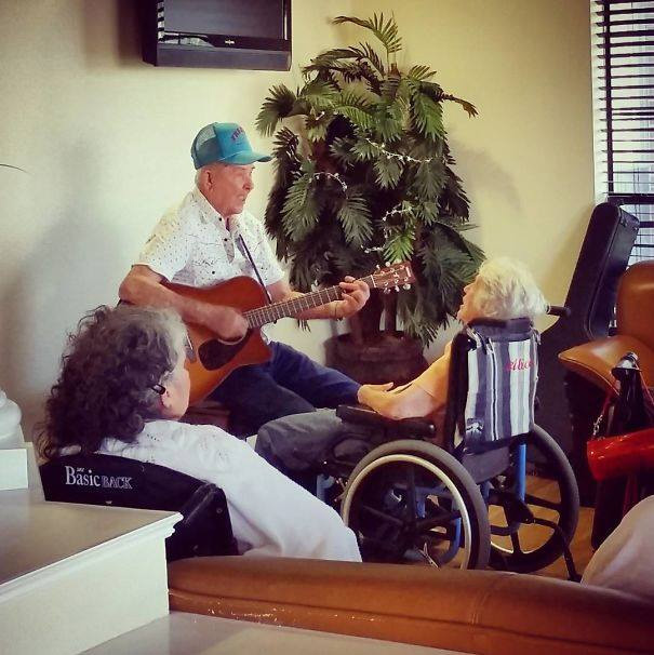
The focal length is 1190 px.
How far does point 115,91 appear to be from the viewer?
4.02 m

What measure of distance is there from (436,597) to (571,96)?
373 centimetres

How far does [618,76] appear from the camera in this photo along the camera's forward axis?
15.7ft

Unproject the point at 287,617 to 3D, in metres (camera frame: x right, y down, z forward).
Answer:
(-0.05, 0.36, 1.48)

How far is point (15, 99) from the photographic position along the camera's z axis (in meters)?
3.70

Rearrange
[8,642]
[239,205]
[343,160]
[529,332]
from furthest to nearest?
[343,160], [239,205], [529,332], [8,642]

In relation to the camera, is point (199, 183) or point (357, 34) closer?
point (199, 183)

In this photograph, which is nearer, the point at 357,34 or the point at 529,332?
the point at 529,332

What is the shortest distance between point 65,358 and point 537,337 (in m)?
1.33

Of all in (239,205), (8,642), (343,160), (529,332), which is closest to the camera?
(8,642)

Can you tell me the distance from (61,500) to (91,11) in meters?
2.26

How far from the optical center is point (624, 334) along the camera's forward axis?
388 centimetres

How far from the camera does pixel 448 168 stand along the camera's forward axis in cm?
491

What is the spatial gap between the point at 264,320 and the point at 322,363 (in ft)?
4.97

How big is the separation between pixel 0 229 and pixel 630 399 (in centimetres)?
194

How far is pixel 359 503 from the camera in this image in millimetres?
3164

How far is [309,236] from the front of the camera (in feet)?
15.3

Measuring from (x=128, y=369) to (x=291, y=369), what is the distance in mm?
1616

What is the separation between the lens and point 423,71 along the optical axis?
4.79 metres

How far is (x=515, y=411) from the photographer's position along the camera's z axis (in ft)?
10.4

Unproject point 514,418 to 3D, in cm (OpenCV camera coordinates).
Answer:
(50, 24, 317)

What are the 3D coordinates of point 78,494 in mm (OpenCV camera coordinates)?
(-439, 295, 2111)

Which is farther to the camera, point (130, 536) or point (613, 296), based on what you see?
point (613, 296)
